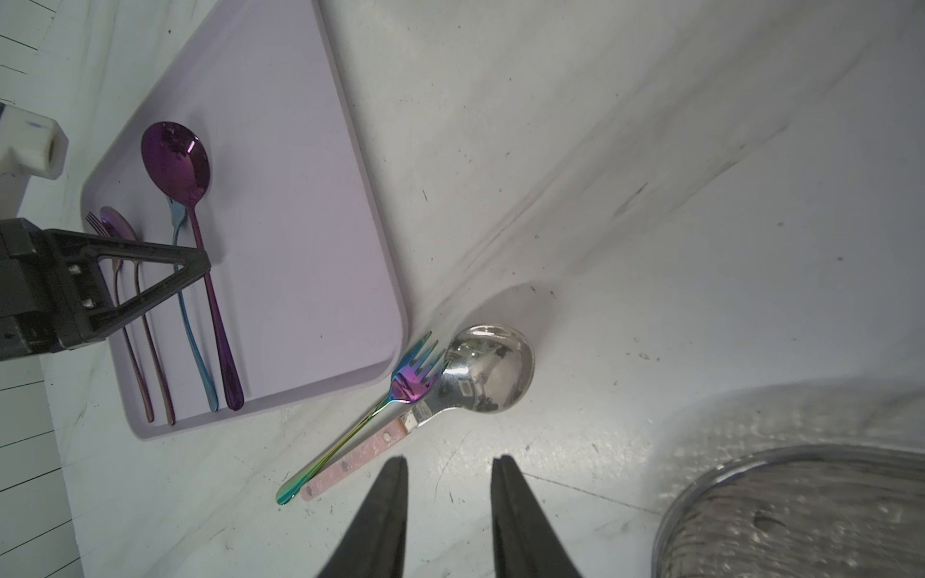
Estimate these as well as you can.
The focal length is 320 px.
the silver spoon at pixel (488, 371) L/R of the fingertips - right
jaw tips to the fork at pixel (189, 328) forward along the tool axis - 18.3 centimeters
the fork at pixel (189, 328) lateral offset from the fingertips - left: 24.1 centimeters
